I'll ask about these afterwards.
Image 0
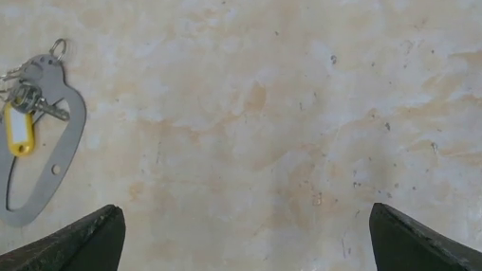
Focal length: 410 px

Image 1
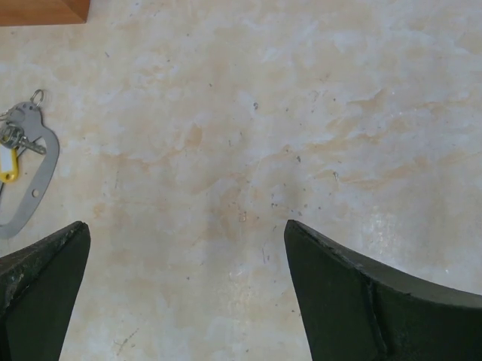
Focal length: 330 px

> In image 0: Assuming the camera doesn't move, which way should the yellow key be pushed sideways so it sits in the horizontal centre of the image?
Right.
